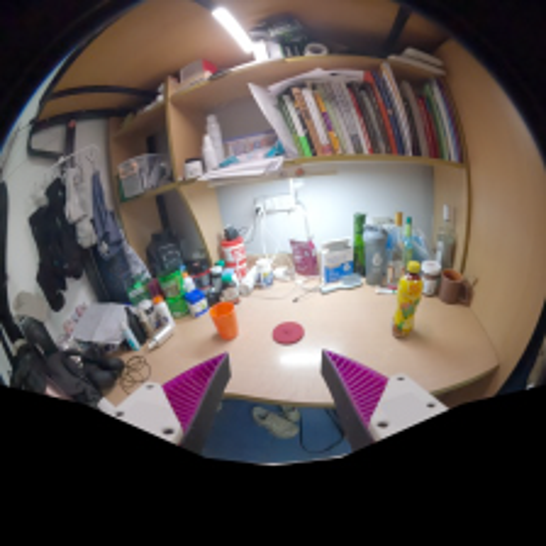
Input: Locate a yellow bottle with one point. If something is missing from the image, reply "unknown".
Output: (x=408, y=298)
Input: From this vantage point, how far off is the surface at (x=213, y=340)?
Output: 61.1 cm
Input: What depth does the camera see the surface at (x=132, y=359) at?
Output: 54.0 cm
